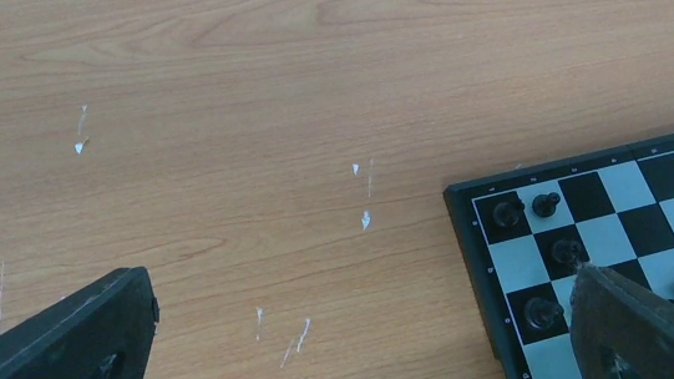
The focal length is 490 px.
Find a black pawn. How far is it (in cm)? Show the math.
Pixel: (542, 312)
Endpoints: (530, 300), (554, 324)
Apparent size = sqrt((554 - 530)^2 + (324 - 300)^2) = 34 px
Real size ≈ 2.0 cm
Distance from the camera = focal length * real size / apparent size = 490 * 2.0 / 34 = 28.8 cm
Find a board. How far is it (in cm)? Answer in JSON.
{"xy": [664, 210], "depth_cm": 33.6}
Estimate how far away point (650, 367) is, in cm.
7.0
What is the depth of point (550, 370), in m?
0.291
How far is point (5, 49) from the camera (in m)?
0.393
